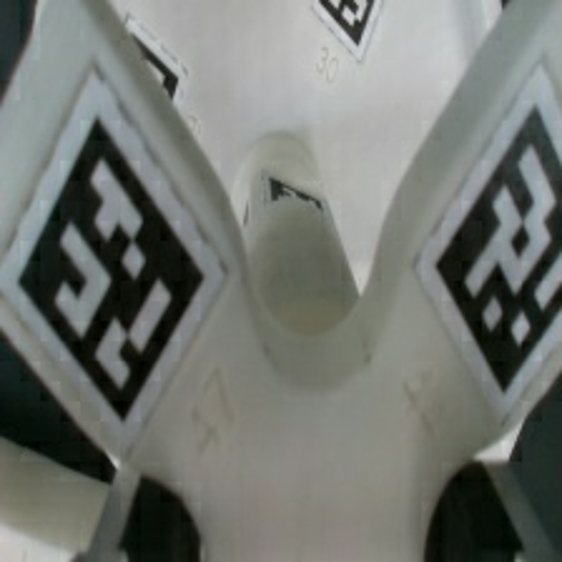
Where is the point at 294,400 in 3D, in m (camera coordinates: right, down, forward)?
(0.002, 0.012, 0.069)

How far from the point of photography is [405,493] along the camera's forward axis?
0.075m

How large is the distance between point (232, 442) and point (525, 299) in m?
0.051

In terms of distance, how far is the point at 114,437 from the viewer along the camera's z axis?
0.067 metres

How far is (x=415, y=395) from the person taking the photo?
0.229ft

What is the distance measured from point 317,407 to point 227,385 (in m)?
0.016

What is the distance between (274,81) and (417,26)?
0.063 metres

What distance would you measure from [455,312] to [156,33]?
14.0 cm

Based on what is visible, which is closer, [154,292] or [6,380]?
[154,292]

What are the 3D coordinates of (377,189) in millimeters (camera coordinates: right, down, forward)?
(44, -23, 188)

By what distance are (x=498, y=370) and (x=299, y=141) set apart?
12.1cm

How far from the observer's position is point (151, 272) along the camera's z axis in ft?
0.200

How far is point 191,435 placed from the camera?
6.9 centimetres

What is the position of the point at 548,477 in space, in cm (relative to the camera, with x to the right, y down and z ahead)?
(16.0, 6.9, 24.0)

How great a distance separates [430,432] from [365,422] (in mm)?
12

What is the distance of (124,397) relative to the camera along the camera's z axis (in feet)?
0.215

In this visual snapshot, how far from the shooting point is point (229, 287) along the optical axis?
0.063 m

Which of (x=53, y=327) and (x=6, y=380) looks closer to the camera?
(x=53, y=327)

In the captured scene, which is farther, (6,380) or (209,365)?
(6,380)

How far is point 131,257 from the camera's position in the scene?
6.0 cm

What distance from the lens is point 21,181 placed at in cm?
5.6
